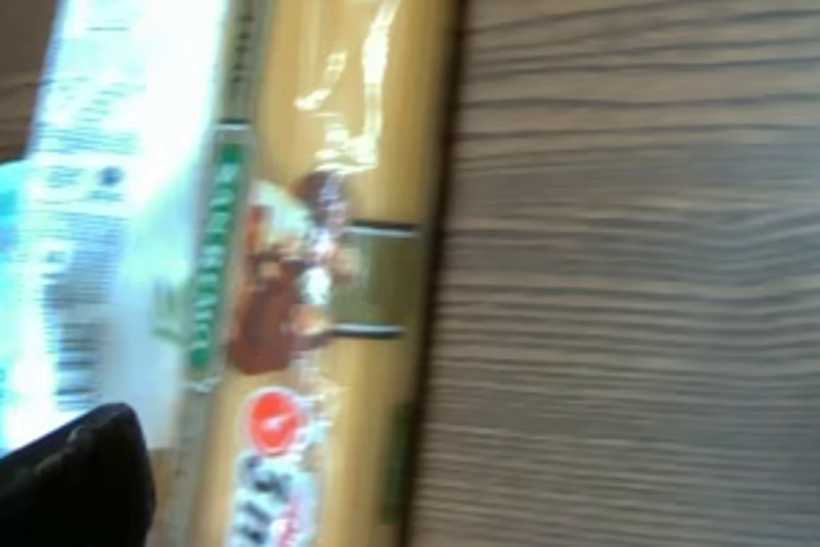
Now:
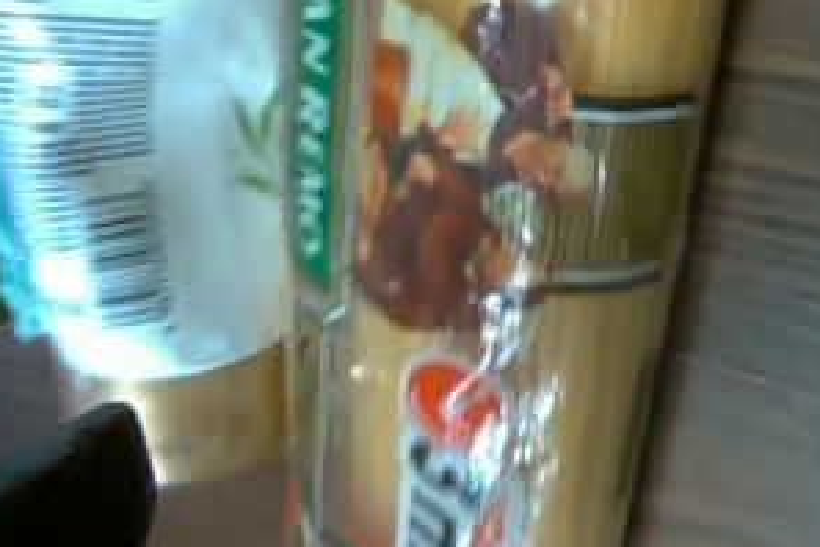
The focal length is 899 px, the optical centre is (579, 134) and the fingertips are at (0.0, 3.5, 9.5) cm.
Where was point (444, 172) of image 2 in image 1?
[280, 270]
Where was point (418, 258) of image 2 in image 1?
[260, 325]
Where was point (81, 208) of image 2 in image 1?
[58, 328]
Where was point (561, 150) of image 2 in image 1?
[344, 249]
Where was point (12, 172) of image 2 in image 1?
[22, 304]
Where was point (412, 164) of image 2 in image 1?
[262, 269]
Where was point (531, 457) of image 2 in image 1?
[321, 459]
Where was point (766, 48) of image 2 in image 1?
[462, 215]
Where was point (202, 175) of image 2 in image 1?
[135, 321]
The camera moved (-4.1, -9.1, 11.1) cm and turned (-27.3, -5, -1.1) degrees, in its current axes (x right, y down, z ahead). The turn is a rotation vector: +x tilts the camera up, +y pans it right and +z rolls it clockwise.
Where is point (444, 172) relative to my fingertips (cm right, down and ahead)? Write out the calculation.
Match in image 1: (280, 270)
Lens distortion: small
Corrected for the turn = (280, 270) rotated by (27.3, 5, 1.1) degrees = (357, -174)
Shift in y = -174 − 172 = -346 px
Pixels from centre = -174 − 134 = -308 px
Depth = (focal length × move down − pixels from centre × move ahead) / shift = (899 × (-9.1) − (-308) × 11.1) / (-346) = (-8180.9 − (-3418.8)) / (-346) = -4762.1 / (-346) = 13.8 cm
Right of the camera = (x − centre x) × depth / focal length = (444 − 579) × 13.8 / 899 = -2.1 cm
Down from the camera = (y − centre y) × depth / focal length = (172 − 134) × 13.8 / 899 = 0.6 cm
From the fingertips = (right, down, depth) − fingertips = (-2.1, 0.6, 13.8) − (0.0, 3.5, 9.5) = (-2.1, -2.9, 4.3) cm
If I closed now, would that point be between the fingertips? no
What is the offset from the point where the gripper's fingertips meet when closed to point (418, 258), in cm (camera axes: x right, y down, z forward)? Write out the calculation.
Match in image 1: (260, 325)
Lens distortion: small
Corrected for the turn = (260, 325) rotated by (27.3, 5, 1.1) degrees = (344, -117)
Shift in y = -117 − 258 = -375 px
Pixels from centre = -117 − 134 = -251 px
Depth = (focal length × move down − pixels from centre × move ahead) / shift = (899 × (-9.1) − (-251) × 11.1) / (-375) = (-8180.9 − (-2786.1)) / (-375) = -5394.8 / (-375) = 14.4 cm
Right of the camera = (x − centre x) × depth / focal length = (418 − 579) × 14.4 / 899 = -2.6 cm
Down from the camera = (y − centre y) × depth / focal length = (258 − 134) × 14.4 / 899 = 2.0 cm
From the fingertips = (right, down, depth) − fingertips = (-2.6, 2.0, 14.4) − (0.0, 3.5, 9.5) = (-2.6, -1.5, 4.9) cm
If I closed now, would that point be between the fingertips? no
